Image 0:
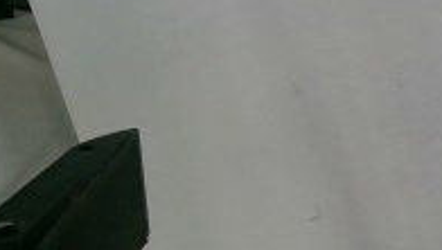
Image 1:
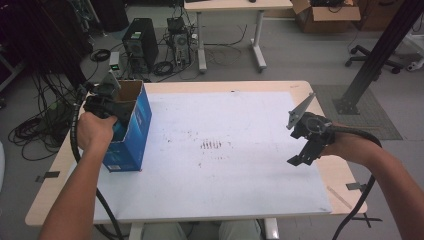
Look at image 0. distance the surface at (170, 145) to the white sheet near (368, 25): 0.118 meters
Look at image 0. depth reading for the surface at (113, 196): 0.088 meters
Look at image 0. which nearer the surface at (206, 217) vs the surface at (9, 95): the surface at (206, 217)
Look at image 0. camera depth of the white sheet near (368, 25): 0.241 meters
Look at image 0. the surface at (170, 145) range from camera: 0.258 meters
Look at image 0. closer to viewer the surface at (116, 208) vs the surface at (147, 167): the surface at (116, 208)
